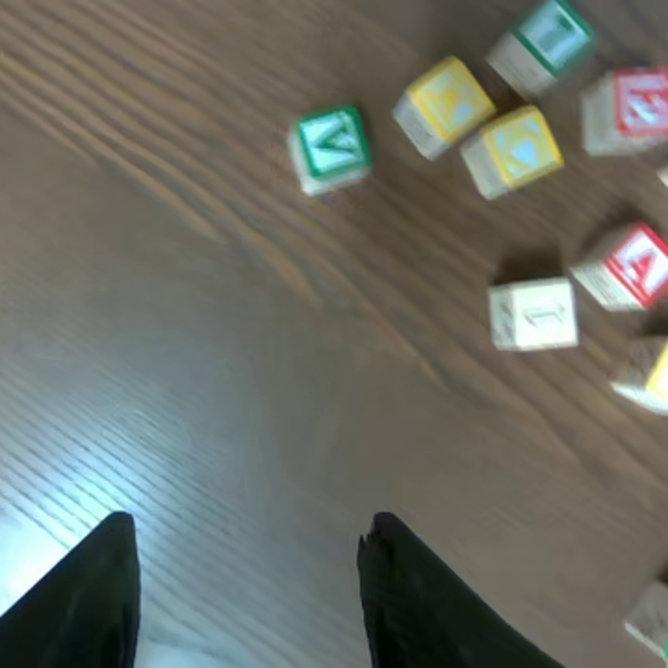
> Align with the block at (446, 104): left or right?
right
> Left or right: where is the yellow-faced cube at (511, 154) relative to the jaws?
right
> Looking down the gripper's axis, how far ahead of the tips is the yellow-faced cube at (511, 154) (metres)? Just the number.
0.224
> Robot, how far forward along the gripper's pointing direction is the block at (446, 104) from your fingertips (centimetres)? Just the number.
23.4
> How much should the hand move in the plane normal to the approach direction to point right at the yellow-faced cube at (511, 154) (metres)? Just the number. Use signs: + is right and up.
0.127, 0.023
